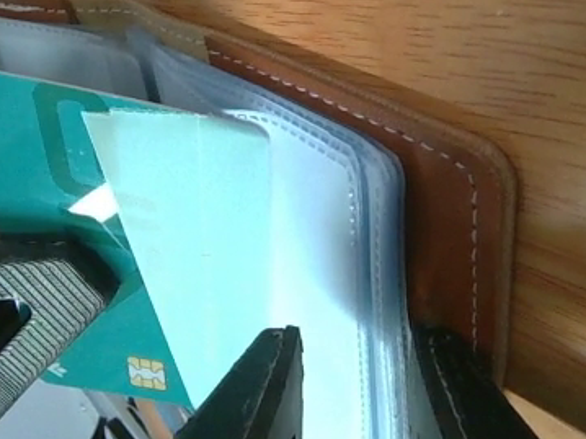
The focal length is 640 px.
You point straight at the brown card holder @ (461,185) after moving 1.2 centimeters to the right and 3.4 centimeters up.
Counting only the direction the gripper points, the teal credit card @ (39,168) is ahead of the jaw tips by 2.9 centimeters.
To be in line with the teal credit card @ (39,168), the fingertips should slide 5.7 centimeters to the left.
